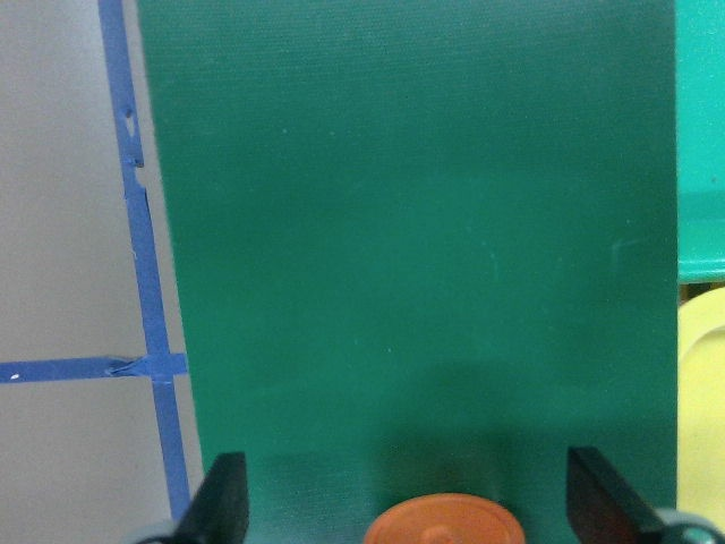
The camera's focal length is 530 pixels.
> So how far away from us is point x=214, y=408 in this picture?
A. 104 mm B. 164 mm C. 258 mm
B
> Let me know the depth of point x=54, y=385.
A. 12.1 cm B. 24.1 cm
B
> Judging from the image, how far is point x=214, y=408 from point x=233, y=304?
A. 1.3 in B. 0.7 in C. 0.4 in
A
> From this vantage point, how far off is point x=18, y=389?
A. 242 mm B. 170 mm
A
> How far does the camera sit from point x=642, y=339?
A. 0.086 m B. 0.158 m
B
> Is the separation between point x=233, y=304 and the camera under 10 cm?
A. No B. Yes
A
